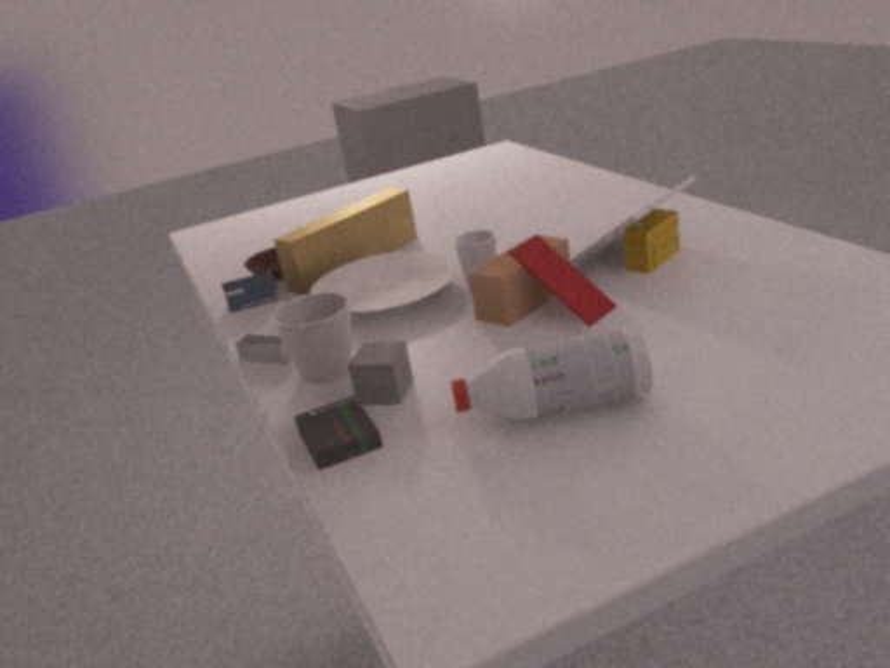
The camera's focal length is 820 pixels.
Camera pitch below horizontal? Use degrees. 26 deg
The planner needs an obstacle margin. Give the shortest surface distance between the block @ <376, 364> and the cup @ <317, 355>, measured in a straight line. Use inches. 1.1 inches
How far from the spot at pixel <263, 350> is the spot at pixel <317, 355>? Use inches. 4.4 inches
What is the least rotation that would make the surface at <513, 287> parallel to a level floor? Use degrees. 90 deg
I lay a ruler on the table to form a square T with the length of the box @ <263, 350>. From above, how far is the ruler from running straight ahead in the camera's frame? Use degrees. 25 deg
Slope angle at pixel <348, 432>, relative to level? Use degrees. 1 deg
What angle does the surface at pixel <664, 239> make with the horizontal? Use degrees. 90 deg
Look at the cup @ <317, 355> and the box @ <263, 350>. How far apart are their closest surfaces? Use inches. 1.1 inches
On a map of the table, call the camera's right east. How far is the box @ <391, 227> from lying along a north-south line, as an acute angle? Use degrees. 47 deg
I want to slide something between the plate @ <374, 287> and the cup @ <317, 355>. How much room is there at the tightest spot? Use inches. 2.6 inches
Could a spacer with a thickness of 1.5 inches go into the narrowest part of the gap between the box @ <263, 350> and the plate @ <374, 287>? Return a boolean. true
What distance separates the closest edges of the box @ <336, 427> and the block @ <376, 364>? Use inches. 0.3 inches
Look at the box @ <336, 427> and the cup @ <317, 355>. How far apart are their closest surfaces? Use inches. 2.7 inches
